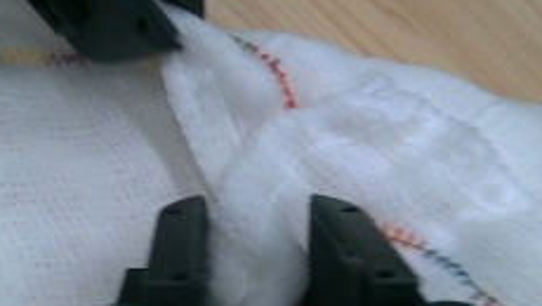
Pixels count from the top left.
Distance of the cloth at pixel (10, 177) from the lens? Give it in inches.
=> 3.6
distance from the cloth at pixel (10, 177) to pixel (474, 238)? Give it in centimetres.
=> 9.4
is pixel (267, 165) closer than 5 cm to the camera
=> No.
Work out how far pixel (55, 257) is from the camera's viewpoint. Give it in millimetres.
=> 88
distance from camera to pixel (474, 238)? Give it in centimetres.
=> 11.0
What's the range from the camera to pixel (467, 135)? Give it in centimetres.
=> 11.9
